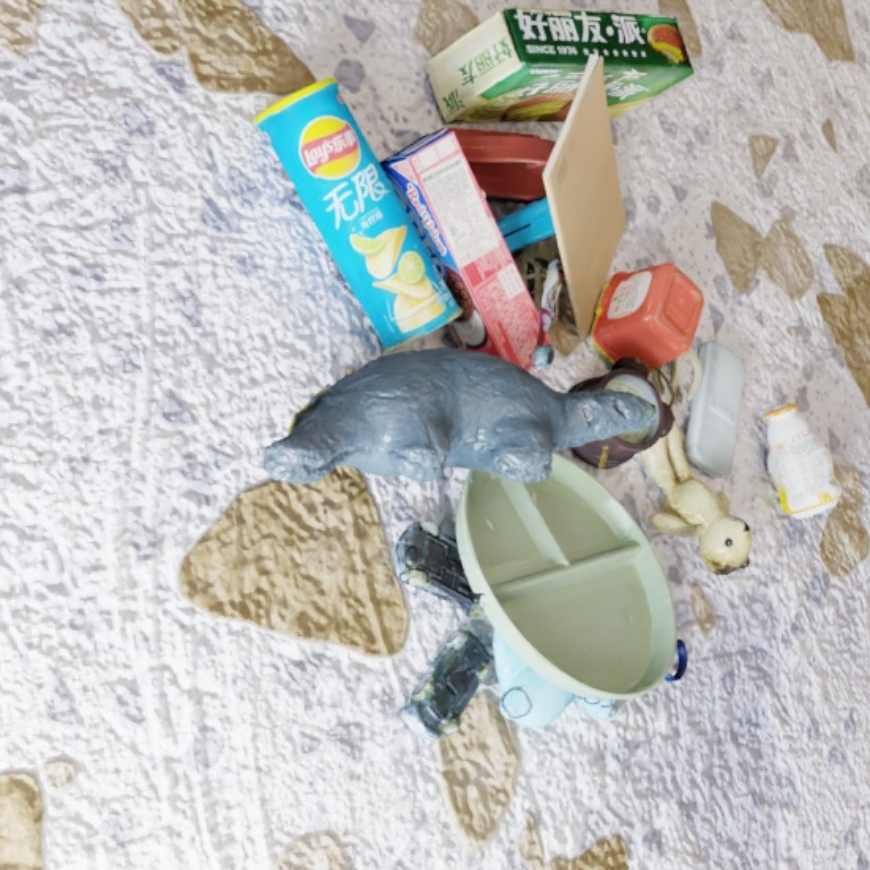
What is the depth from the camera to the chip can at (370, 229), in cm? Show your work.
Opposite edges: (292, 92), (426, 334)
True size across the line of sight ≈ 21.6 cm
Size in pixels = √((426 − 292)² + (334 − 92)²) = 277 px
Focal length ≈ 1450 px
Depth = focal length × true size ÷ size in pixels = 1450 × 21.6 ÷ 277 = 113.1 cm
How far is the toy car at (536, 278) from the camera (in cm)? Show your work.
Opposite edges: (514, 252), (548, 332)
True size across the line of sight ≈ 7.6 cm
Size in pixels = √((548 − 514)² + (332 − 252)²) = 87 px
Depth = focal length × true size ÷ size in pixels = 1450 × 7.6 ÷ 87 = 126.7 cm
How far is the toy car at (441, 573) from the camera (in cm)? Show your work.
Opposite edges: (393, 555), (479, 596)
True size across the line of sight ≈ 7.3 cm
Size in pixels = √((479 − 393)² + (596 − 555)²) = 95 px
Depth = focal length × true size ÷ size in pixels = 1450 × 7.3 ÷ 95 = 111.4 cm
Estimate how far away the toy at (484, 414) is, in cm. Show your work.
Opposite edges: (296, 417), (656, 414)
True size across the line of sight ≈ 27.2 cm
Size in pixels = √((656 − 296)² + (417 − 414)²) = 360 px
Depth = focal length × true size ÷ size in pixels = 1450 × 27.2 ÷ 360 = 109.6 cm
